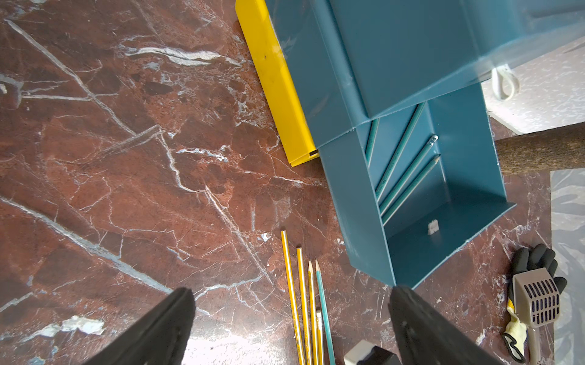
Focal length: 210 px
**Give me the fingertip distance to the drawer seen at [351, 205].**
10.8 cm

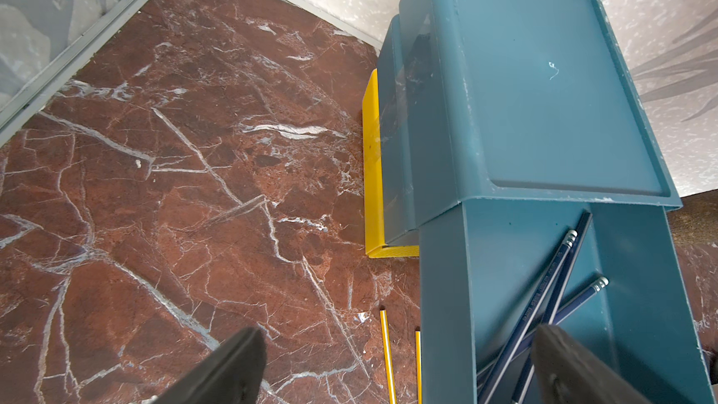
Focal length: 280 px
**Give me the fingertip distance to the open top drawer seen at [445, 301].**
7.4 cm

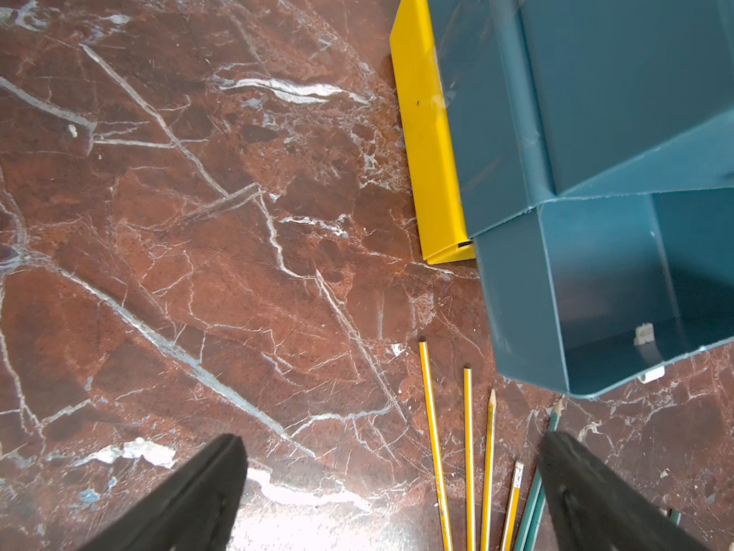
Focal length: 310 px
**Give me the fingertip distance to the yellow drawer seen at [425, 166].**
20.3 cm

